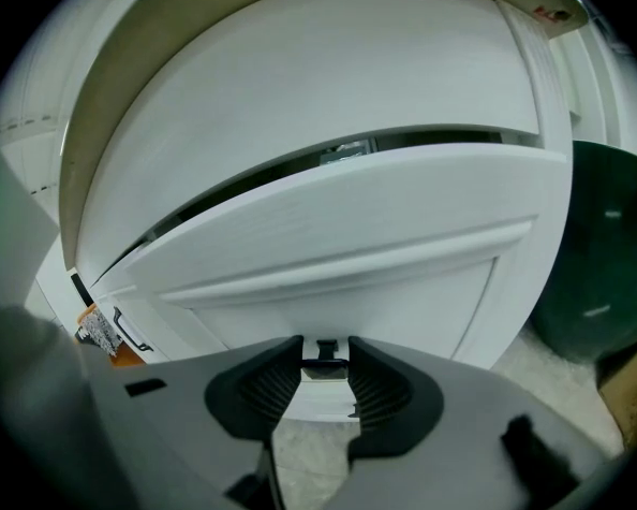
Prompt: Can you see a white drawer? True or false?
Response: True

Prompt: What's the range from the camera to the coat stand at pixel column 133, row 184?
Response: There isn't a coat stand in this view.

